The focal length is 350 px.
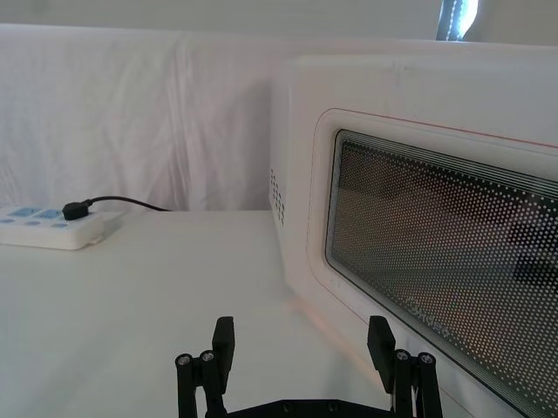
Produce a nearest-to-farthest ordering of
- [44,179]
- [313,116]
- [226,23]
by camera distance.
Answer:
[313,116], [44,179], [226,23]

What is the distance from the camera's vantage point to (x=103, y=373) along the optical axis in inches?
11.25

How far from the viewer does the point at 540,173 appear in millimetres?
162

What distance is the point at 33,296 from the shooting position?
0.380 meters

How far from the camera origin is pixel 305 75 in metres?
0.299

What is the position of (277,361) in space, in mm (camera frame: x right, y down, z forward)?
(-4, 134, 301)

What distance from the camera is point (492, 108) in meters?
0.173

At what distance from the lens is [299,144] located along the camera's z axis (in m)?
0.324

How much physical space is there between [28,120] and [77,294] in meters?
0.396

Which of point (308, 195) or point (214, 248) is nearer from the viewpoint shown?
point (308, 195)

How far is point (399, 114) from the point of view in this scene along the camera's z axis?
222mm

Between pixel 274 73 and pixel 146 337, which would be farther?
pixel 274 73

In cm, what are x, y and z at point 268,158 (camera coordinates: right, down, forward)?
(-2.5, -9.8, 66.9)

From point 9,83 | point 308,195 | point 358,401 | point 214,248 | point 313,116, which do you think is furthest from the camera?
point 9,83

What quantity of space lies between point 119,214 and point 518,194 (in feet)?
1.944

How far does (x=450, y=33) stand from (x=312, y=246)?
0.791 metres

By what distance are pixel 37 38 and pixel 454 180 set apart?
0.667 meters

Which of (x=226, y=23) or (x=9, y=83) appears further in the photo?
(x=226, y=23)

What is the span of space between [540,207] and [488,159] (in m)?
0.034

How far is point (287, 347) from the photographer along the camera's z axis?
0.317 meters

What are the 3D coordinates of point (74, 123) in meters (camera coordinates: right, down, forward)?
(-0.370, -0.153, 0.611)

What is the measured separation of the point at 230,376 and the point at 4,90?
2.040ft

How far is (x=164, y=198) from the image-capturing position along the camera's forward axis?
26.72 inches
